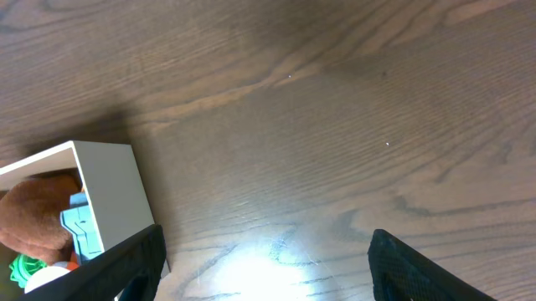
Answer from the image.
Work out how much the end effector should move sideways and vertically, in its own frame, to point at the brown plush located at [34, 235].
left 0.263 metres; down 0.145 metres

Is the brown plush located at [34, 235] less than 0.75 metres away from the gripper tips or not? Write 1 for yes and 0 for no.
1

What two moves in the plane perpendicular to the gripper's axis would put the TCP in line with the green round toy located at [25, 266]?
left 0.299 metres; down 0.200 metres

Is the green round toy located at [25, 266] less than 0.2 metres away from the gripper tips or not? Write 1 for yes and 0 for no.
0

